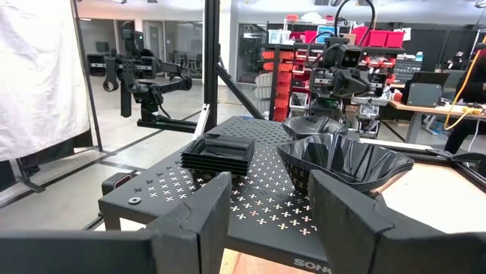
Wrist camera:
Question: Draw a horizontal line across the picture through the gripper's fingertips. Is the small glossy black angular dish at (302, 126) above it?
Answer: yes

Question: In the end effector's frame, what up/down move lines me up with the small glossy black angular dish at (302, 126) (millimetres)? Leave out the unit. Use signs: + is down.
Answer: 79

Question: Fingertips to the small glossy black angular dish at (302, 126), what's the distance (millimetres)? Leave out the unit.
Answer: 344

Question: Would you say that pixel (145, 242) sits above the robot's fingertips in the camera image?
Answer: no

